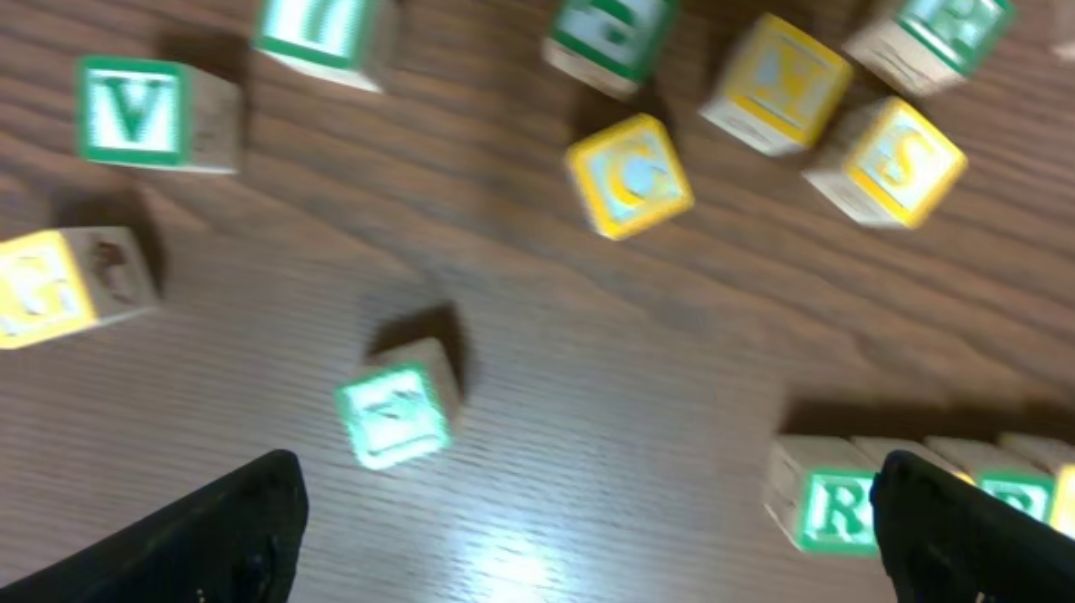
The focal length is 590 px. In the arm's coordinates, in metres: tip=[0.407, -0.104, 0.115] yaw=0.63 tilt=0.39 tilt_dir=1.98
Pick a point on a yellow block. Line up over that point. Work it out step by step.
Yellow block: pixel (626, 171)
Where the gripper would land: (550, 342)
Gap right in the picture ≈ 0.022 m
Gap up in the picture ≈ 0.061 m
Picture right, in the arm's axes = (cos(yaw), sin(yaw)) = (cos(0.63), sin(0.63)) = (0.808, 0.589)
Picture up, in the arm's axes = (-sin(yaw), cos(yaw)) = (-0.589, 0.808)
Move = gap right * picture right + gap up * picture up = 0.022 * (0.808, 0.589) + 0.061 * (-0.589, 0.808) = (-0.018, 0.062) m
New position = tip + move = (0.407, -0.104) + (-0.018, 0.062) = (0.389, -0.042) m
Length of the move = sqrt((-0.018)^2 + 0.062^2) = 0.065 m
Lined up before the move (within 0.02 m)? 0.065 >= 0.02, so no
